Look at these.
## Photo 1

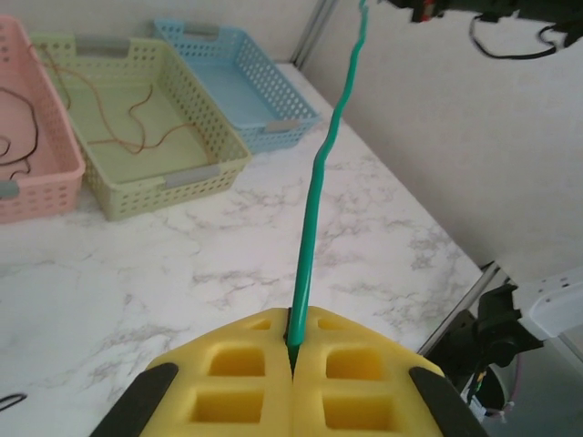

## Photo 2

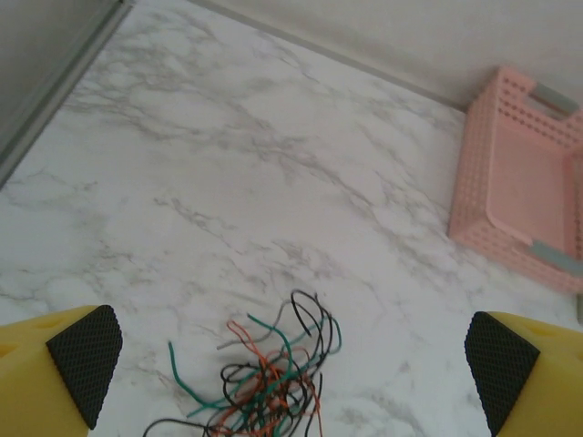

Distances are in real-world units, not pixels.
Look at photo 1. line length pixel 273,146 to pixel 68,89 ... 34.5 centimeters
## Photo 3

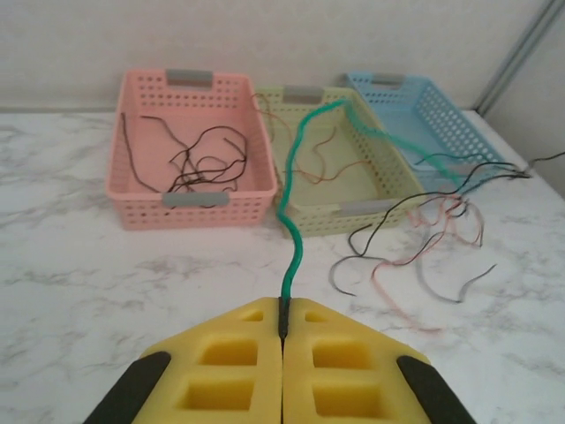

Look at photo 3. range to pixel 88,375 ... 34.8 centimeters
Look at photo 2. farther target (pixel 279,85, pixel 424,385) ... Pixel 279,85
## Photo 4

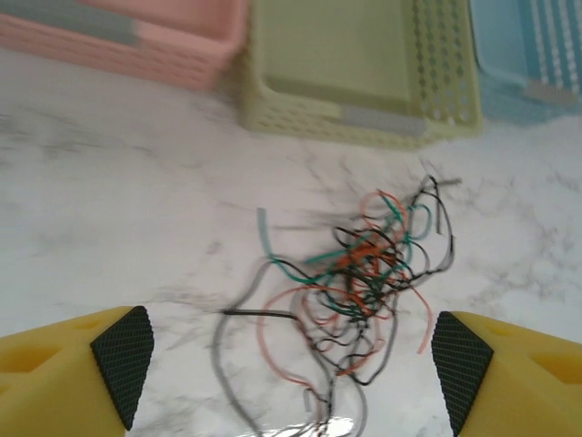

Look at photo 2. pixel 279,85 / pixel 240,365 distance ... 37.6 centimeters
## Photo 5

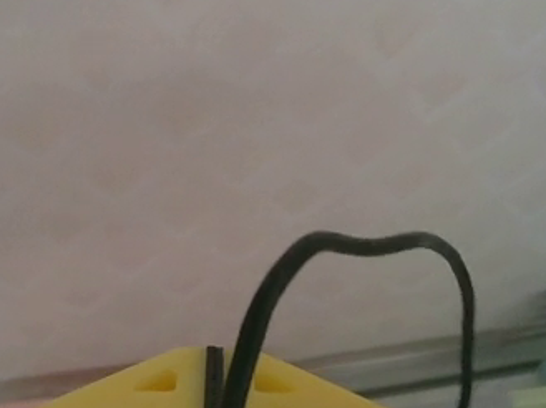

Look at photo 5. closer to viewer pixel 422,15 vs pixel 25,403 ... Pixel 422,15
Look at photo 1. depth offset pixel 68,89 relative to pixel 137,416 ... 50.2 centimeters
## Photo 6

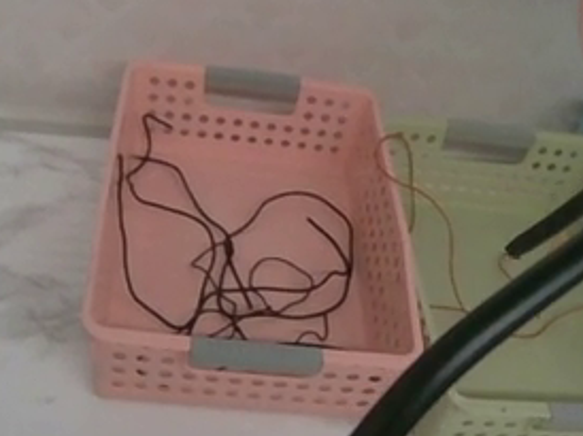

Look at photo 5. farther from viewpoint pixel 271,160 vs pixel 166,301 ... Pixel 166,301
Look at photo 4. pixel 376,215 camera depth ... 35.7 centimeters
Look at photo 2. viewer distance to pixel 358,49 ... 57.1 centimeters
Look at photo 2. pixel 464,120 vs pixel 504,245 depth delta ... 14.8 centimeters
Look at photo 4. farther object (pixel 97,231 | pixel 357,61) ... Pixel 357,61
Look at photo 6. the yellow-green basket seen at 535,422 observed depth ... 50.8 centimeters
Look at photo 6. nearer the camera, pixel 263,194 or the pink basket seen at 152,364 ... The pink basket seen at 152,364
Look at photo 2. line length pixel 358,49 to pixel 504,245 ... 36.8 centimeters
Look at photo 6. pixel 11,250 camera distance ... 62.0 centimeters
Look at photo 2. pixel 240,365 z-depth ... 34.3 centimeters
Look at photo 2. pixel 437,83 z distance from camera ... 59.2 centimeters
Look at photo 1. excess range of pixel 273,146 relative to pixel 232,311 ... 21.7 centimeters
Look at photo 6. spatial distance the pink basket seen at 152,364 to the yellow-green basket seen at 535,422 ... 23.9 centimeters
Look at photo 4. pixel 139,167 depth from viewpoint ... 28.3 centimeters
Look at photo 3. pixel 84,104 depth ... 61.8 centimeters
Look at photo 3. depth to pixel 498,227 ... 61.0 centimeters
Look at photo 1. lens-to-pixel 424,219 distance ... 77.9 centimeters
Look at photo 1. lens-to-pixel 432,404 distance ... 5.4 centimeters
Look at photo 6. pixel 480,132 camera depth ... 71.8 centimeters
